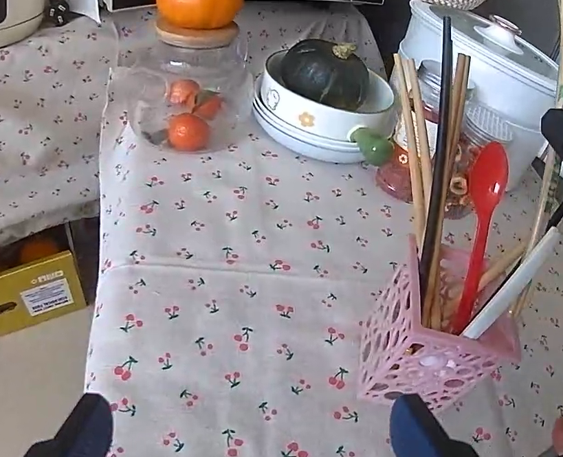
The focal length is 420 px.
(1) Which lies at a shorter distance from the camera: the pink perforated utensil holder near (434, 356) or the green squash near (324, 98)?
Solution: the pink perforated utensil holder
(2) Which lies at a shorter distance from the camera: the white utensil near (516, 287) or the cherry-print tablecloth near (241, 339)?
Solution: the white utensil
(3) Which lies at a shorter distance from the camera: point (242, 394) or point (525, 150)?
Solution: point (242, 394)
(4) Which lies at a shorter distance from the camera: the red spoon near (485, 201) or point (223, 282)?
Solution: the red spoon near (485, 201)
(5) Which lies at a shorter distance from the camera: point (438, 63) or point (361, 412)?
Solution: point (361, 412)
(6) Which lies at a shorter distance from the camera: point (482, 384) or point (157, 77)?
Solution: point (482, 384)
